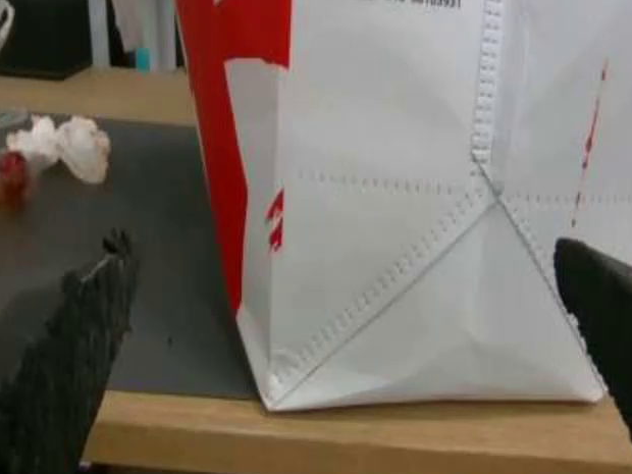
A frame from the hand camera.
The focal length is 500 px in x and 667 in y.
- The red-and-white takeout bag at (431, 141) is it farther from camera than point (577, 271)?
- yes
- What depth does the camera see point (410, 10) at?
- around 0.215 m
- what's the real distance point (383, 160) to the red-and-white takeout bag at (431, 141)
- around 0.023 m
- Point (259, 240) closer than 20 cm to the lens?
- no
